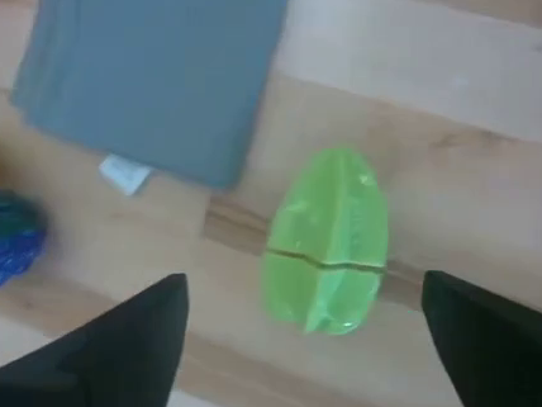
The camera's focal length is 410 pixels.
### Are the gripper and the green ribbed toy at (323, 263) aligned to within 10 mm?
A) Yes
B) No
B

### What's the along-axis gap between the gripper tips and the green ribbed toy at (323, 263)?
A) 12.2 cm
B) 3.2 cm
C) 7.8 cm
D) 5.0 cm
D

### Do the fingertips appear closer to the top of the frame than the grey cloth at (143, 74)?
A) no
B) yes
A

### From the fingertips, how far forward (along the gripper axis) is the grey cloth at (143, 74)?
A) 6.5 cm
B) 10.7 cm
B

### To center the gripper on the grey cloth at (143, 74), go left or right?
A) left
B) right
A

